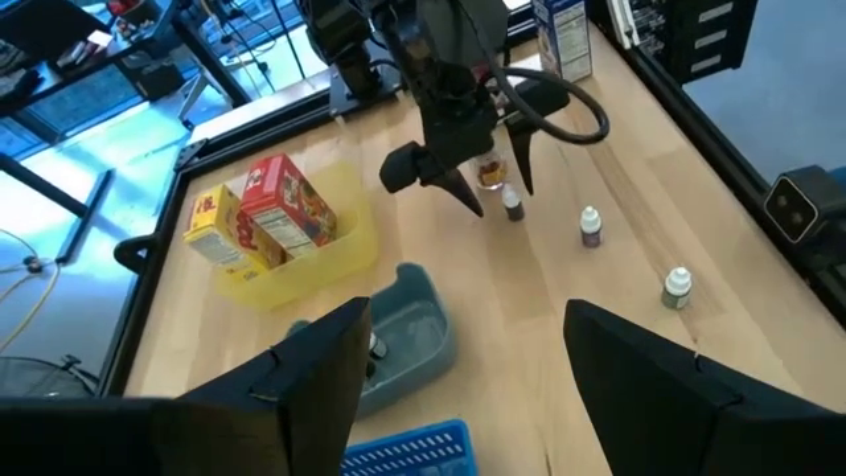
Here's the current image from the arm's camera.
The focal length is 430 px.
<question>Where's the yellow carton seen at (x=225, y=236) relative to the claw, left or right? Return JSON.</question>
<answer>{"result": "left"}</answer>
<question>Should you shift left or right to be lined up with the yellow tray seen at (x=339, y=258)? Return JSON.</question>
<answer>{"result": "left"}</answer>
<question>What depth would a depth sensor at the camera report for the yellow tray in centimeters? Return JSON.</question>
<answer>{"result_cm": 46.9}</answer>
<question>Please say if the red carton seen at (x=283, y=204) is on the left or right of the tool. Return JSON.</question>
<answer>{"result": "left"}</answer>
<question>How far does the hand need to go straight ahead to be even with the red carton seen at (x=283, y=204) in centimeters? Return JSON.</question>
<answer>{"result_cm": 33.6}</answer>
